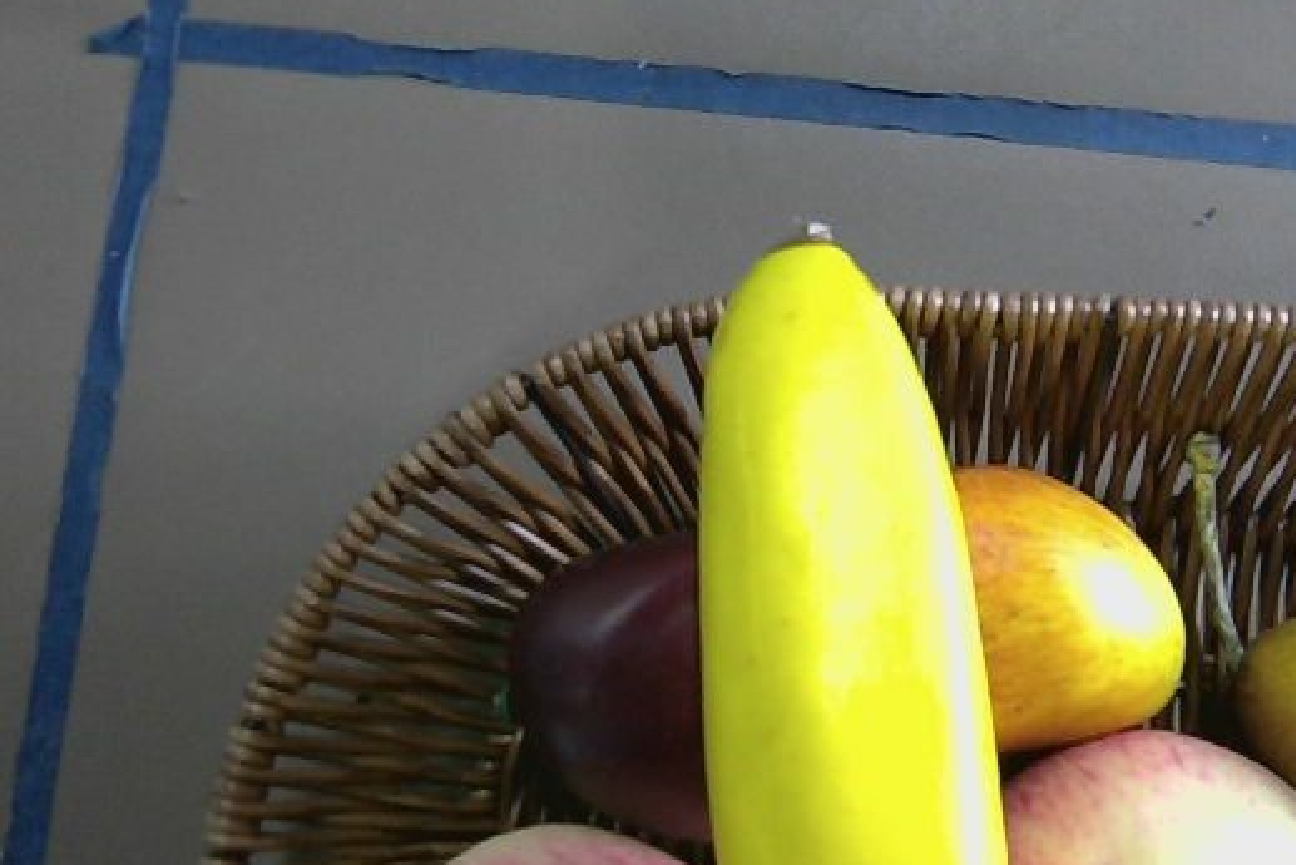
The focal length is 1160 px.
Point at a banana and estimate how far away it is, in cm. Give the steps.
Location: (856, 796)
Edges: (706, 705), (982, 678)
Size in the image = sqrt((982 - 706)^2 + (705 - 678)^2) = 277 px
True size ≈ 3.8 cm
Distance = focal length * true size / size in the image = 1160 * 3.8 / 277 = 15.9 cm
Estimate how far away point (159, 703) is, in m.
0.26
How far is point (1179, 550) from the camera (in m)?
0.24
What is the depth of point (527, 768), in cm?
24.5
